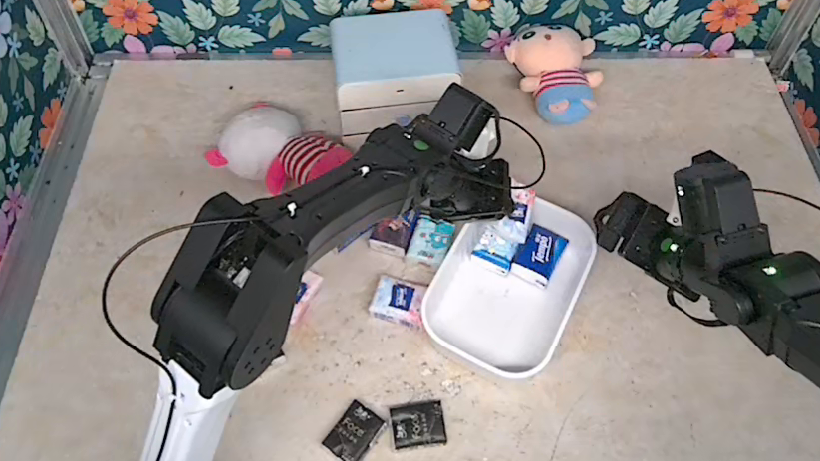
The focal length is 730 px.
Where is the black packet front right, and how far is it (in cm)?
(413, 424), 83.3 cm
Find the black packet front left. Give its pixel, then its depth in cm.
(357, 426), 83.0 cm
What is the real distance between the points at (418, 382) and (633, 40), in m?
0.698
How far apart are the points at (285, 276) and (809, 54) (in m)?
1.032
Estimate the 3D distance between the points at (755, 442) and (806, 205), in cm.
31.3
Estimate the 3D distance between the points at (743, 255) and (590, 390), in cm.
31.7
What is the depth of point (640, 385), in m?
0.885
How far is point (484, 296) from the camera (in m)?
0.961
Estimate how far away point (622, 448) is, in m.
0.836
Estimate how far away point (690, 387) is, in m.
0.883
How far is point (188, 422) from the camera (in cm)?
58.2
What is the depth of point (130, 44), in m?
1.249
